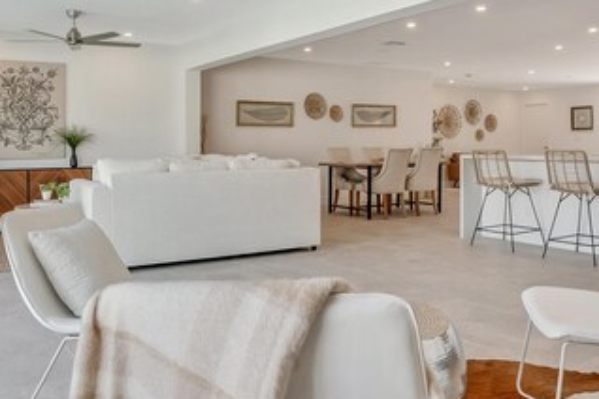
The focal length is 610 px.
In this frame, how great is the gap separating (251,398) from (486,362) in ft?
6.82

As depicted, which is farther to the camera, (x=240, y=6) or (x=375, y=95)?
(x=375, y=95)

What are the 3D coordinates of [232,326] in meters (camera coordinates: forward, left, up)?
(1.18, 0.13, -0.24)

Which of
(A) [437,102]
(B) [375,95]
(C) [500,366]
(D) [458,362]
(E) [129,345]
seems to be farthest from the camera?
(A) [437,102]

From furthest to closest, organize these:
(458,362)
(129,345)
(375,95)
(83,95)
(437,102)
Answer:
(437,102) → (375,95) → (83,95) → (458,362) → (129,345)

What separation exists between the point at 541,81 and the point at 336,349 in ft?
42.9

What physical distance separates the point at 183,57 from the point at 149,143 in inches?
54.5

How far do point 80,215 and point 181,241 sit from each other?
250cm

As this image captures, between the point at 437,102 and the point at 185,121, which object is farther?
the point at 437,102

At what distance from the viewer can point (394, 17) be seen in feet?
16.6

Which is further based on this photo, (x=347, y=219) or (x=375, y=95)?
(x=375, y=95)

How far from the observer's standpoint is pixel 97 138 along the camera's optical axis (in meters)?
8.61

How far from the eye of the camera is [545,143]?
569 inches

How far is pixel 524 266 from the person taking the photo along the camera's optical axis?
16.9ft

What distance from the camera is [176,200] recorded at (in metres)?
5.18

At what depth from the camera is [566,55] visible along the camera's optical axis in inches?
360

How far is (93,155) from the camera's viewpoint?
28.2ft

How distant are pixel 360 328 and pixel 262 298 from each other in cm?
19

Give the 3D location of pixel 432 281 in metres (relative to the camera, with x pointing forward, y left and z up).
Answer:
(4.66, -1.01, -0.61)

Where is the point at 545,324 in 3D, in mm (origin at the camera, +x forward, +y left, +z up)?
(2156, -865, -435)

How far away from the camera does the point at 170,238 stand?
5200 millimetres

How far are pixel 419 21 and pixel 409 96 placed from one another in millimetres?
4915

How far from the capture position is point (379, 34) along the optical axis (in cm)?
765
